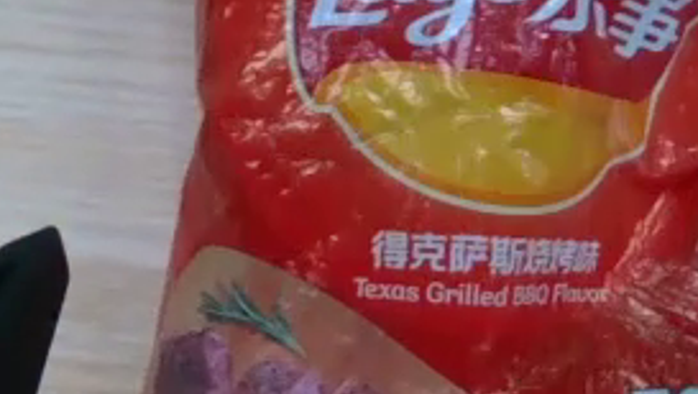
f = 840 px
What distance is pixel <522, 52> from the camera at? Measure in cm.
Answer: 15.9
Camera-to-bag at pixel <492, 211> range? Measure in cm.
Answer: 15.5
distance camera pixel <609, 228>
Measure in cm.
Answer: 15.8
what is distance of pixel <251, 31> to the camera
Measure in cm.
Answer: 16.8
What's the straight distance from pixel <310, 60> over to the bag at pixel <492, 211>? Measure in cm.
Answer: 4.5
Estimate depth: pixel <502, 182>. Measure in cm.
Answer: 15.5
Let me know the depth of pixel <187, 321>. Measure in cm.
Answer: 15.7
